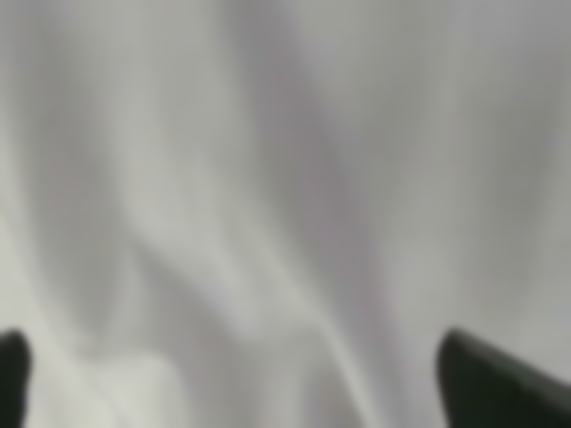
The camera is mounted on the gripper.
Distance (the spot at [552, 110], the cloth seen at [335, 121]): 5.9 cm.
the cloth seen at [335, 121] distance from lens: 20.3 cm.
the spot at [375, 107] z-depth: 20.0 cm.
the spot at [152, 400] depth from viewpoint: 25.0 cm.
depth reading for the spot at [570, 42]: 18.4 cm.
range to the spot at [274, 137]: 20.8 cm.
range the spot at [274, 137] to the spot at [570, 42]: 8.3 cm.
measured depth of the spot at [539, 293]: 20.6 cm.
